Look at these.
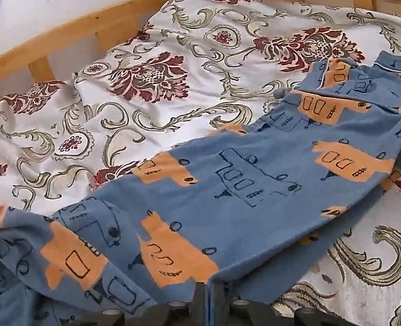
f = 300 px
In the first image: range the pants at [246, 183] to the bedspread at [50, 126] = 0.372 m
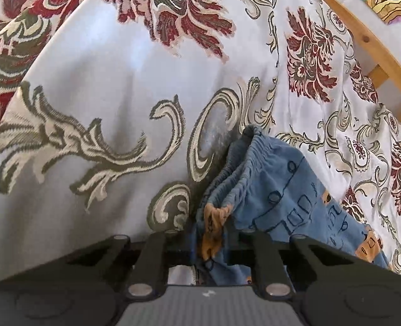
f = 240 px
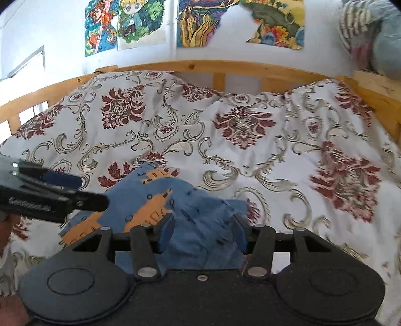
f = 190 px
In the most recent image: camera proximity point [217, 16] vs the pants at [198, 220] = the pants at [198, 220]
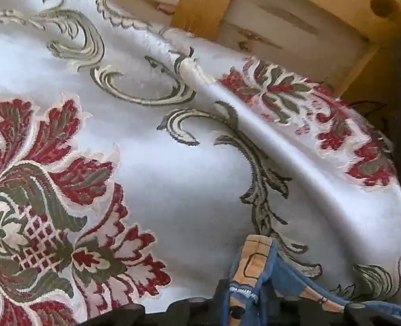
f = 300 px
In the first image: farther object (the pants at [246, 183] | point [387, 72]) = point [387, 72]
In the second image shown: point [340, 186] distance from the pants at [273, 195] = 0.199 m
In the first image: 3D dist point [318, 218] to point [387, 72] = 0.315 m
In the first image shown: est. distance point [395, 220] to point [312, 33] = 0.416 m
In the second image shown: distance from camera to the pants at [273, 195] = 0.158 m
